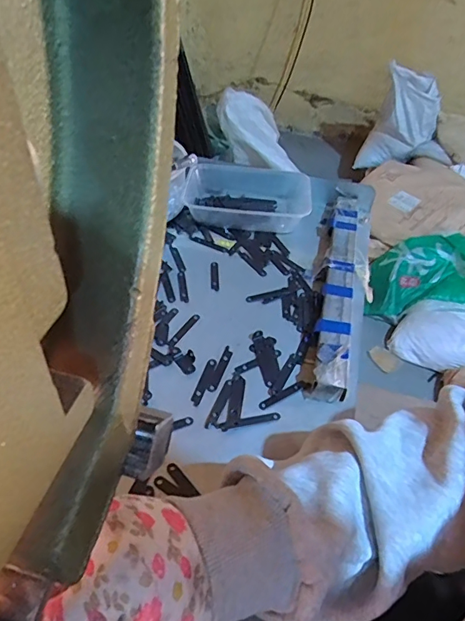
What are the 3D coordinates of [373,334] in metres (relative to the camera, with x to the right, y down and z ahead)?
(0.500, 0.085, 1.687)

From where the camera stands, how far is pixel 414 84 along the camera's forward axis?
6.818 feet

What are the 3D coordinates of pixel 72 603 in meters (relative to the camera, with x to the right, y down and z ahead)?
(-0.069, 0.126, 0.205)

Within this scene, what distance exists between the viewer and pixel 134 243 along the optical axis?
142mm

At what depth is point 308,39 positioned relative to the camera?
246.1cm

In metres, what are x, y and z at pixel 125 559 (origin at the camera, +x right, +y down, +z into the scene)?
(-0.048, 0.111, 0.212)

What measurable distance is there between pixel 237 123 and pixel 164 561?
186.7 centimetres

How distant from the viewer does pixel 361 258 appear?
0.578m

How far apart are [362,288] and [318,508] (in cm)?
31.6

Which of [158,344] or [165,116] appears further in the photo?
[158,344]

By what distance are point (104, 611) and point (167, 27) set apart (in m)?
0.222

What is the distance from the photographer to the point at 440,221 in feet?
6.148

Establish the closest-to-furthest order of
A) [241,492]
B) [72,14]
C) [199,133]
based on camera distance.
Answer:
[72,14] → [241,492] → [199,133]

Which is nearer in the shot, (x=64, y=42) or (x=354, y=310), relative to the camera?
(x=64, y=42)

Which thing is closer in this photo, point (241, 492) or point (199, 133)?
point (241, 492)

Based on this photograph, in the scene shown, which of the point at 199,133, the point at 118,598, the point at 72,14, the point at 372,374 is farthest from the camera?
the point at 199,133

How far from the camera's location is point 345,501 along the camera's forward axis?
0.263 metres

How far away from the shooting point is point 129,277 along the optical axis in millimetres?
143

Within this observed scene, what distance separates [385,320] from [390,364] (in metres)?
0.196

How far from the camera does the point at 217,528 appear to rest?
0.818 ft

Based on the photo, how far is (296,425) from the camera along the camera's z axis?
1.320 feet

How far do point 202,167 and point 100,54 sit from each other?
21.19 inches

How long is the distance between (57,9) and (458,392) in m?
0.300
